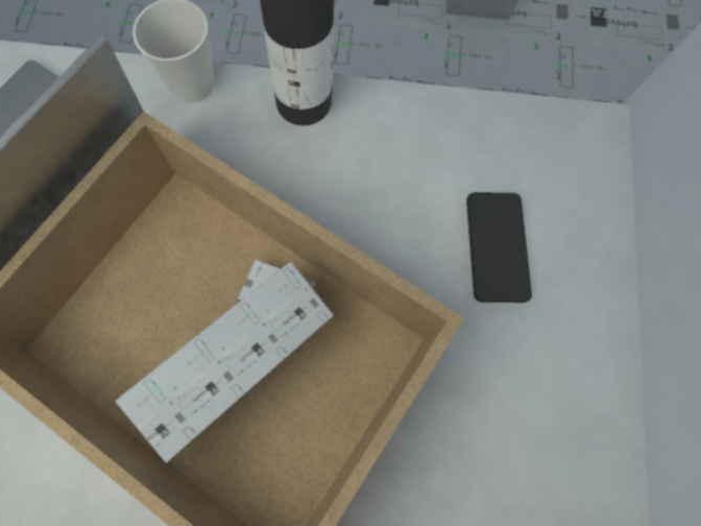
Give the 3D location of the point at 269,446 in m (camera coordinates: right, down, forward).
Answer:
(-0.090, 0.203, 0.565)

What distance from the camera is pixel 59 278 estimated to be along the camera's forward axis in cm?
55.9

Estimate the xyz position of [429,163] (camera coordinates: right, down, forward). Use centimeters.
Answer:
(10.2, -12.9, 67.6)

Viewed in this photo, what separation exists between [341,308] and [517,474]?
0.264 m

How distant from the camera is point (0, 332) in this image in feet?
1.706

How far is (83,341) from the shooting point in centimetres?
58.6

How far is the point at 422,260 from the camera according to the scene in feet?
2.093

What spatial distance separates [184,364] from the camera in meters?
0.472

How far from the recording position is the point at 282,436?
568mm

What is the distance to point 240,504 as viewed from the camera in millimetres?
546

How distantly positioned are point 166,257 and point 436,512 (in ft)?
1.395

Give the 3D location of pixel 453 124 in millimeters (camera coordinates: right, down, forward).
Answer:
(136, -184, 694)

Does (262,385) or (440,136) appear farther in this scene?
(440,136)

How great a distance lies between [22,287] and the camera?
20.12 inches

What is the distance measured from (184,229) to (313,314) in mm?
221

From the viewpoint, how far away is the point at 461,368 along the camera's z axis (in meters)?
0.603

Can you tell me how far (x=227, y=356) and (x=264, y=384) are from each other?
109 millimetres

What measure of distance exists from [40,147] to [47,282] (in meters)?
0.159

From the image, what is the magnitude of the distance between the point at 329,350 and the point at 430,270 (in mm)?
157
